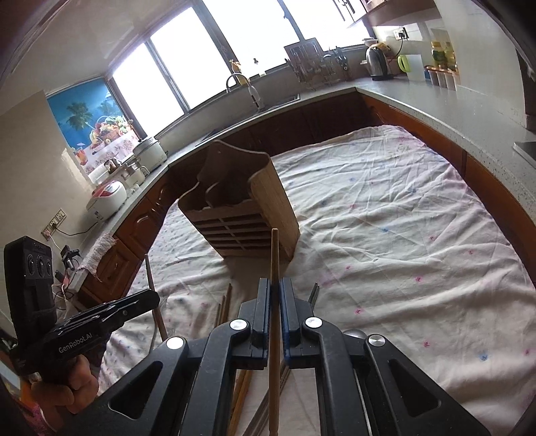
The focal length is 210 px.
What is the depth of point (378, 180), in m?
0.35
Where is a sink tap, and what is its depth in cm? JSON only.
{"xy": [254, 93], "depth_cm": 136.1}
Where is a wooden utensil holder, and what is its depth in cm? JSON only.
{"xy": [259, 206], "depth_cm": 24.4}
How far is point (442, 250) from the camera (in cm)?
19.7
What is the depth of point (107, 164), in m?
1.38
